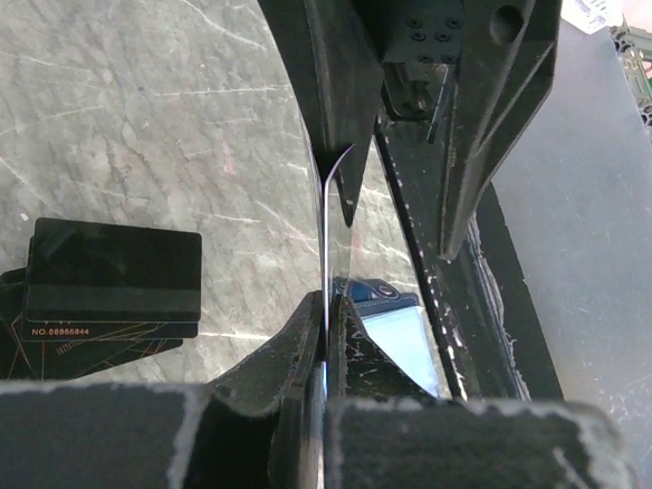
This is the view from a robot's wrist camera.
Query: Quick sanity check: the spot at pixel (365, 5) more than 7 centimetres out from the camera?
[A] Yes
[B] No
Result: A
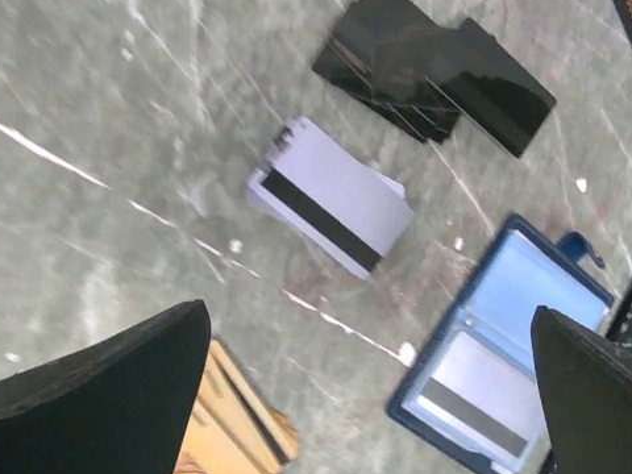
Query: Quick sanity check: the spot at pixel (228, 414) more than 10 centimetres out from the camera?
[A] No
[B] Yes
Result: B
